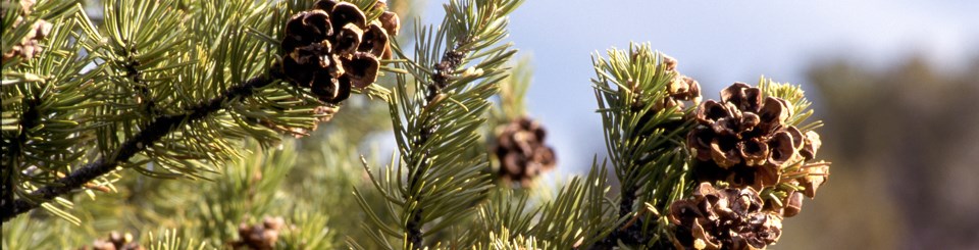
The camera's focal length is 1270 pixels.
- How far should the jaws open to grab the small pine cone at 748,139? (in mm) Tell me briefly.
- The small pine cone at 748,139 has a width of 51 millimeters.
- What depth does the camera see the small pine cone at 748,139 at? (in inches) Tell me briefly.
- Looking through the camera, the small pine cone at 748,139 is about 19.4 inches away.
